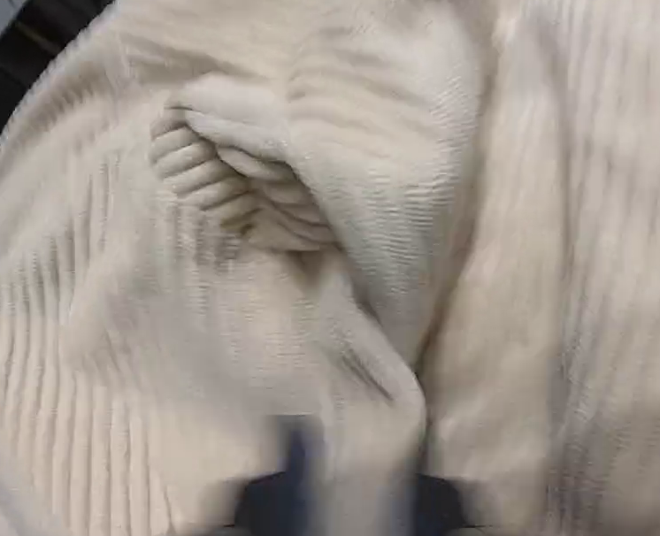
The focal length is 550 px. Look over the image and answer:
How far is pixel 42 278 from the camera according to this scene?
141mm

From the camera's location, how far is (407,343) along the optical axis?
100 millimetres

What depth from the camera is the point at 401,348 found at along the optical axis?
100 millimetres

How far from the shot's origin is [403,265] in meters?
0.096

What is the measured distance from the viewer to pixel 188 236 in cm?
12.3
